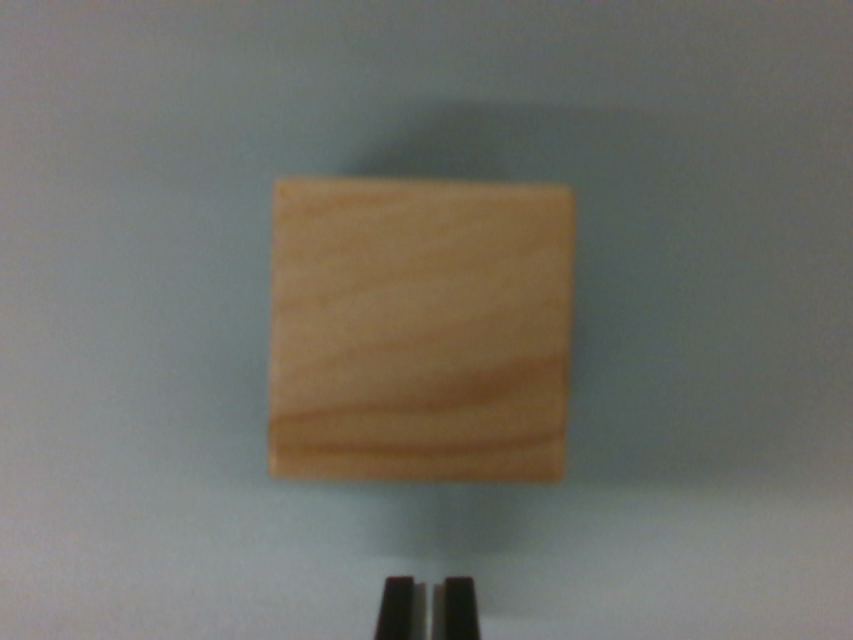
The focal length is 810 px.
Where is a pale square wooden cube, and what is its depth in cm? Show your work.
Pixel: (423, 331)
Edge pixels: (271, 327), (570, 333)
Apparent size = √((570 − 271)² + (333 − 327)²) = 299 px
True size ≈ 4.4 cm
Depth = focal length × true size ÷ apparent size = 810 × 4.4 ÷ 299 = 11.9 cm
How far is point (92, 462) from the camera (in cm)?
16.0
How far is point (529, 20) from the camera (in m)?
0.15
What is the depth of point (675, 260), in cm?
16.0
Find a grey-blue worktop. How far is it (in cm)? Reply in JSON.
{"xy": [120, 334], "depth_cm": 15.7}
